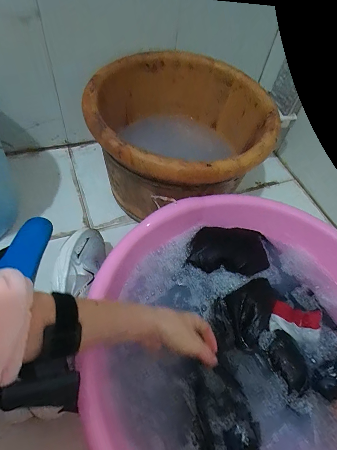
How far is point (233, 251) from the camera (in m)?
0.481
